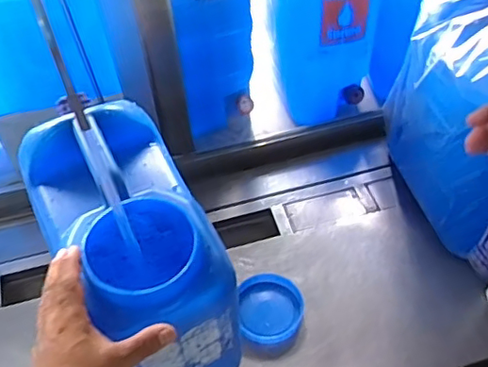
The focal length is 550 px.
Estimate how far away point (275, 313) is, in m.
0.889
